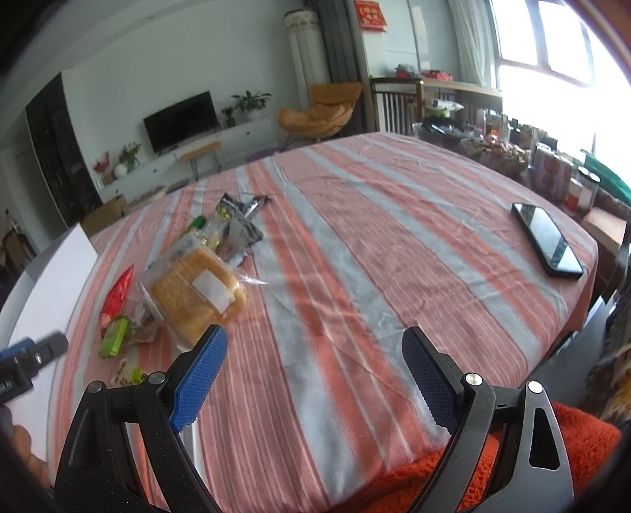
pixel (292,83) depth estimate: 2.545 m.
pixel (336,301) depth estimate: 0.246 m.
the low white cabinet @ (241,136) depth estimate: 2.621 m.
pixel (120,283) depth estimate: 0.292 m.
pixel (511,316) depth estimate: 0.184 m.
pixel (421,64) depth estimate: 2.078 m.
